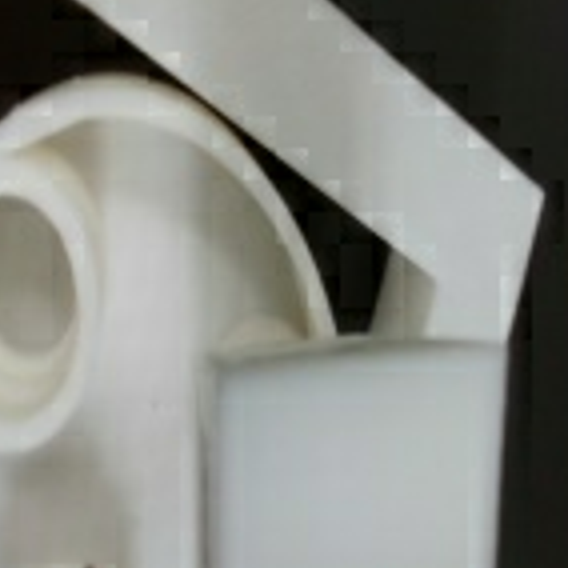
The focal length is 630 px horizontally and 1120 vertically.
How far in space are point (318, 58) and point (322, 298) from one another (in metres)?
0.03

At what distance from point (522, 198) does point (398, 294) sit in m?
0.03

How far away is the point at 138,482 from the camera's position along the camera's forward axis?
0.501 feet

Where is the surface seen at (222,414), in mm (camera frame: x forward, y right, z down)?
(70, -7, 8)

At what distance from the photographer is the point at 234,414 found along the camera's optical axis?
6.9 centimetres

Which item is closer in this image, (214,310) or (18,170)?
(18,170)

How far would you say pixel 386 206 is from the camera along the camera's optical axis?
0.14 metres

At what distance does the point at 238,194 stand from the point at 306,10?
0.03m

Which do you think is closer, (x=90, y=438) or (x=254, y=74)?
(x=254, y=74)

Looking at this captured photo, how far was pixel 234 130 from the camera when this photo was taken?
14.9 centimetres

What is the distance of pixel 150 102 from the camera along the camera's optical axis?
0.400ft

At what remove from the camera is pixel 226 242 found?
149 millimetres

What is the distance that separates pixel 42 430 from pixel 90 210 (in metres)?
0.03

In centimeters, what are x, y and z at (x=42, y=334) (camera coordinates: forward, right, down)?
(14.5, -5.4, 0.6)

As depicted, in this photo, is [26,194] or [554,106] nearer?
[26,194]

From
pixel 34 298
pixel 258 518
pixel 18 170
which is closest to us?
pixel 258 518

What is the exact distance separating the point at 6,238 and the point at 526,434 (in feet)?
0.47

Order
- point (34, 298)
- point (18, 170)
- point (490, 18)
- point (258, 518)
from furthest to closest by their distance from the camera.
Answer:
point (490, 18) > point (34, 298) > point (18, 170) > point (258, 518)

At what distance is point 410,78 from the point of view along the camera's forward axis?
133mm

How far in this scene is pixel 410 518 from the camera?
0.247ft

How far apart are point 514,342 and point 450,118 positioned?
61 millimetres

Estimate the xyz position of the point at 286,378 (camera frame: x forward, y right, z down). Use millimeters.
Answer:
(70, 0, 6)

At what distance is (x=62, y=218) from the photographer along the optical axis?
0.12m
